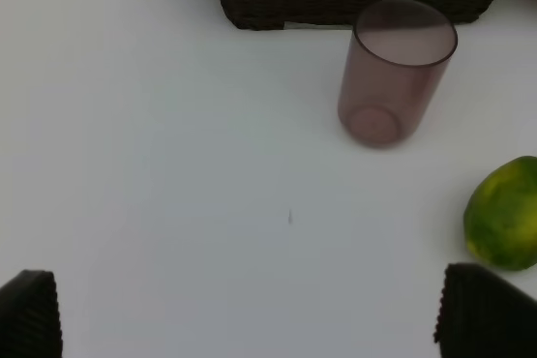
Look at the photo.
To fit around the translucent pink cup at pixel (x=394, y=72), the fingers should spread 0.063 m.
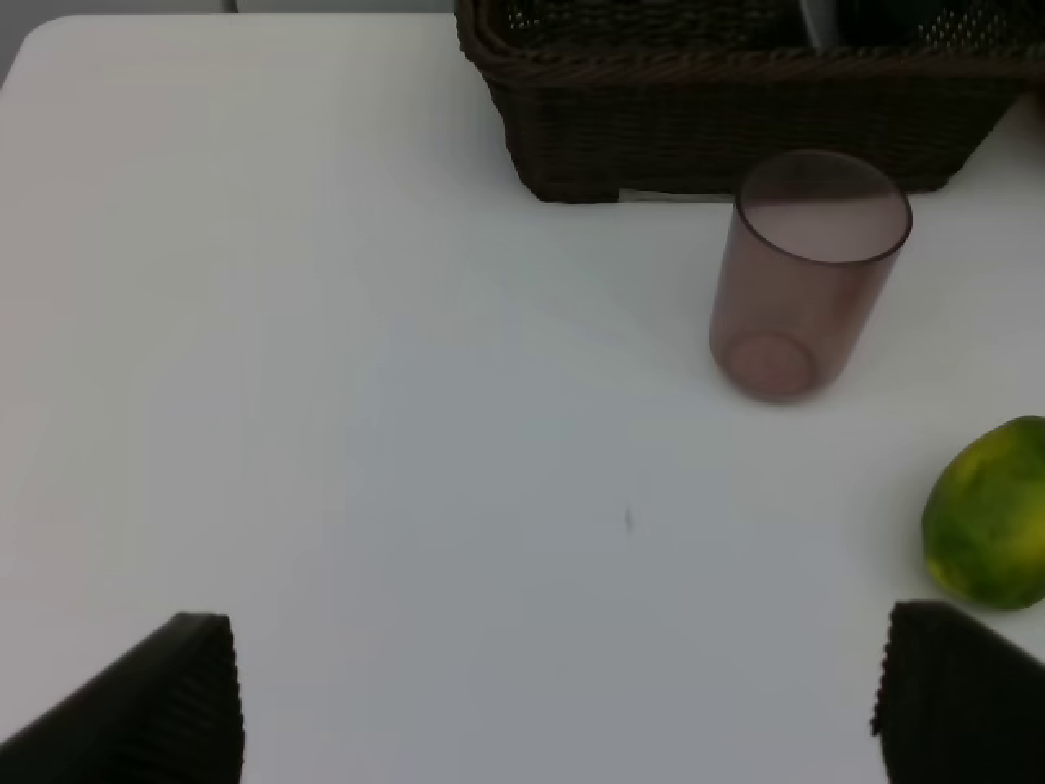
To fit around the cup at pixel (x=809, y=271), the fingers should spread 0.064 m.
